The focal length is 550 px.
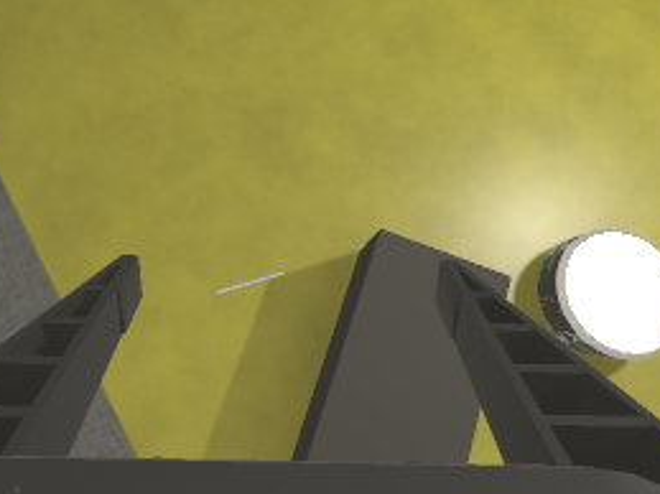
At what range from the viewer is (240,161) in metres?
0.399

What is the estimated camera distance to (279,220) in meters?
0.395

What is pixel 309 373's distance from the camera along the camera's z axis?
378mm

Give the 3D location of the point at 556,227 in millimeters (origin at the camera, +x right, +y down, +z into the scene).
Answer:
(165, -16, 419)

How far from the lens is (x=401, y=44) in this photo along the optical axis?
0.434m

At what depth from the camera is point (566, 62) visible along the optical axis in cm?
44.8

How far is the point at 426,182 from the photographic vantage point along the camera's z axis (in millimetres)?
414

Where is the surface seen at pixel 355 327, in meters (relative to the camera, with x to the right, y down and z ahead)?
(0.013, 0.043, 0.314)

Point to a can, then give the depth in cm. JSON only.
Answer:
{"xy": [612, 296], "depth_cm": 37.6}

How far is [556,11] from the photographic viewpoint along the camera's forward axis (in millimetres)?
457

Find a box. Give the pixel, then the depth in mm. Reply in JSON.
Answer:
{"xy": [393, 365], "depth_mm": 313}

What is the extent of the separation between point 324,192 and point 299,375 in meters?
0.129

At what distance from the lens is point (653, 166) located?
438mm
